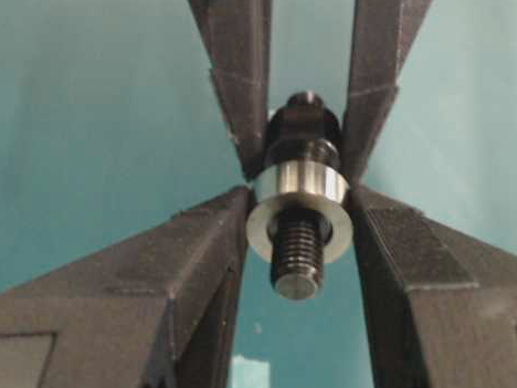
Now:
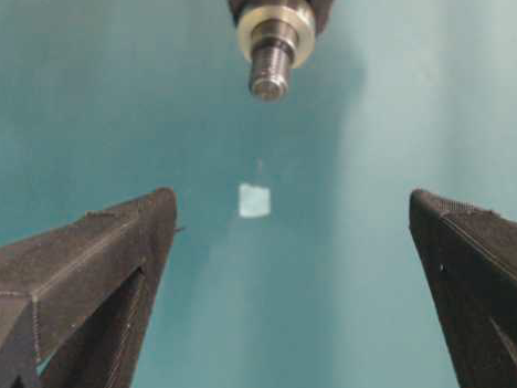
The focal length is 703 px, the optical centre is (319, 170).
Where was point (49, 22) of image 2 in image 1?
[15, 143]
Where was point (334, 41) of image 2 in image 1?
hidden
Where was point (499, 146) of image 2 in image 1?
out of view
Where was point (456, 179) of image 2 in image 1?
hidden
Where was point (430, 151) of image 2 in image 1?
hidden
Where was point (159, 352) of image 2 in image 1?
out of view
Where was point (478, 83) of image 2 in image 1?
out of view
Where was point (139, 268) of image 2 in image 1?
on the gripper
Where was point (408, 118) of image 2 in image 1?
hidden
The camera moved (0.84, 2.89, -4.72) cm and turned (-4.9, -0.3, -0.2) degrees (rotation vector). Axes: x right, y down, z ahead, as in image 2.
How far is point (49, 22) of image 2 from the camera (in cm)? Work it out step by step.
Same point in image 1: (15, 143)
Lens distortion: small
Without the rotation = (15, 143) rotated by (4.9, 0.3, 0.2) degrees = (17, 82)
Disparity in y = 82 - 22 = 60 px
Pixels from centre = 82 - 170 = -88 px
Depth = (focal length × move down - pixels from centre × move ahead) / disparity = (703 × 2.89 - (-88) × (-4.72)) / 60 = (2031.67 - 415.36) / 60 = 1616.31 / 60 = 26.9 cm
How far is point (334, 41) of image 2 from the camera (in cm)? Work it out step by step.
Same point in image 1: hidden, so can't triangulate
Depth by eye ≈ 27.9 cm
